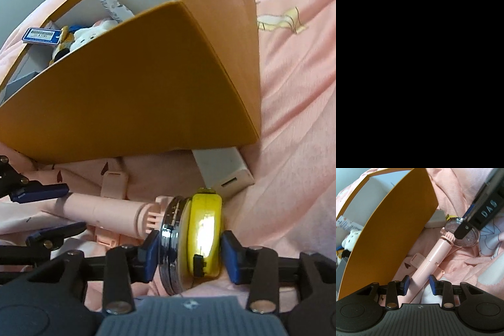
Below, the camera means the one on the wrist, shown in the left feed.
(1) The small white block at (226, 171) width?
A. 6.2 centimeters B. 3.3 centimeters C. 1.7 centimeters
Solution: B
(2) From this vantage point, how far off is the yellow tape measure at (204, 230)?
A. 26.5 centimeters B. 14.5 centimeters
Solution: B
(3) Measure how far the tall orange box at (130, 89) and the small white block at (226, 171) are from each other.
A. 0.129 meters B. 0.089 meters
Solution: B
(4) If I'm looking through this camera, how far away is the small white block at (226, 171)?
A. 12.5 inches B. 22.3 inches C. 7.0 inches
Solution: C
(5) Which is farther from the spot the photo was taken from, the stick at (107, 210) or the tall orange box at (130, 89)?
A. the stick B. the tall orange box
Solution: A
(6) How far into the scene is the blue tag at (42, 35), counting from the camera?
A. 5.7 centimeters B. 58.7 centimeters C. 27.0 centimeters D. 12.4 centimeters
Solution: C
